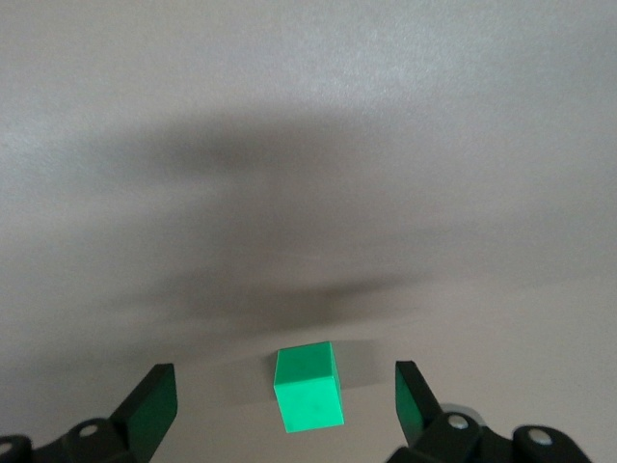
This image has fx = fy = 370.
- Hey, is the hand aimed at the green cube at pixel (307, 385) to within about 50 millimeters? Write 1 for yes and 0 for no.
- 1
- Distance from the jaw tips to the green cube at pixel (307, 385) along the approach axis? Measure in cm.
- The green cube at pixel (307, 385) is 4.5 centimeters ahead.
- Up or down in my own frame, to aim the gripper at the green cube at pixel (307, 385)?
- In the gripper frame, the vertical direction toward the green cube at pixel (307, 385) is down.
